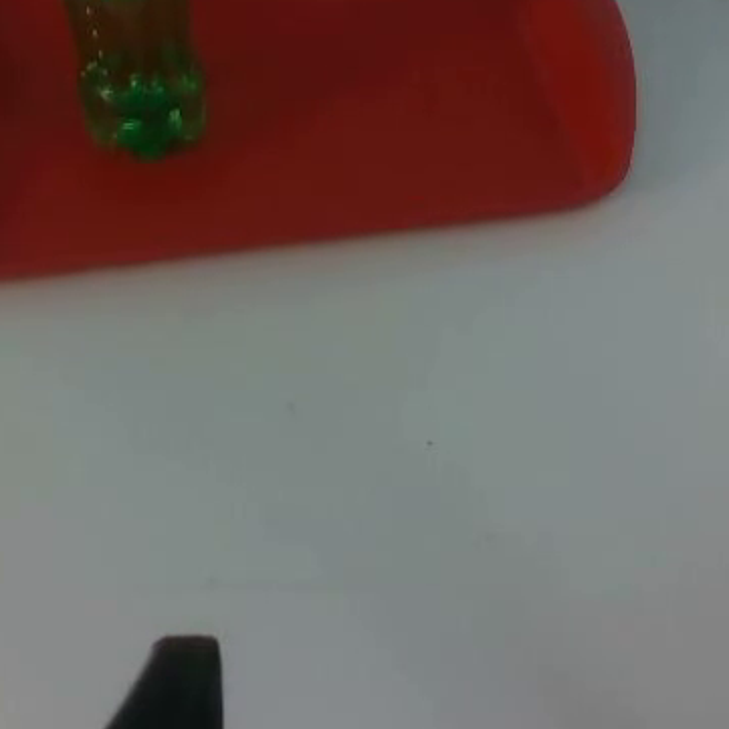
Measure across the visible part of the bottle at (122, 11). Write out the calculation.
Physical span: about 5.4 cm
Opposite edges: (69, 19), (187, 3)
Span in pixels = sqrt((187 - 69)^2 + (19 - 3)^2) = 119 px
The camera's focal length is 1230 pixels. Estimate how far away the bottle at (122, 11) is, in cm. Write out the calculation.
Depth = focal length * physical span / span in pixels = 1230 * 5.4 / 119 = 55.8 cm
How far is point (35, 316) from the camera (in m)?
0.56
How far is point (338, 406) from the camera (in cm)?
51.0
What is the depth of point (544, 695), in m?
0.42
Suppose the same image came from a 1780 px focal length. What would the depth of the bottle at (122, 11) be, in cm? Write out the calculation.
Depth = focal length * physical span / span in pixels = 1780 * 5.4 / 119 = 80.8 cm
